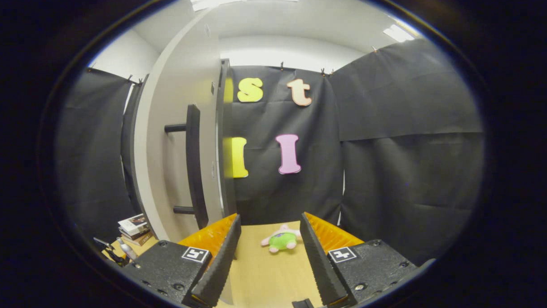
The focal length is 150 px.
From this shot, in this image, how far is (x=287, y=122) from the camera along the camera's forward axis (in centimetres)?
99.3

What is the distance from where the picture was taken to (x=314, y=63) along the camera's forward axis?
1.056 metres

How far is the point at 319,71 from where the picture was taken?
1.062m

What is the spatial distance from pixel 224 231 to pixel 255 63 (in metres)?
1.363

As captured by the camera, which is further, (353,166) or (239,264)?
(353,166)

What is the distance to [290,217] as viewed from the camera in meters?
0.959

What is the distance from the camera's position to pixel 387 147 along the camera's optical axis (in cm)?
60.2

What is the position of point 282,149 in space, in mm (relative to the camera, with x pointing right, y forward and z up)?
(61, 954, 37)

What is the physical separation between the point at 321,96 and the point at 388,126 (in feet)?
1.950

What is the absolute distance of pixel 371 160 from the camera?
719mm

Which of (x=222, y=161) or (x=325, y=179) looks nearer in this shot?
(x=222, y=161)

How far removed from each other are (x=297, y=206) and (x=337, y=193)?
12.77 inches

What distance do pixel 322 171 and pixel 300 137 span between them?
308 mm

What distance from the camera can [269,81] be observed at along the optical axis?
1.016 m

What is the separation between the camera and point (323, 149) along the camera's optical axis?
3.192 ft

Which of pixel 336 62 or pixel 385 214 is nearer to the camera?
pixel 385 214

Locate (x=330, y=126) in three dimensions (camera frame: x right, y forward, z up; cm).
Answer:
(42.0, 98.1, 23.0)

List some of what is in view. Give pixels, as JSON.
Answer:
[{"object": "bottle", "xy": [126, 250]}, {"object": "table", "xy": [268, 273]}]
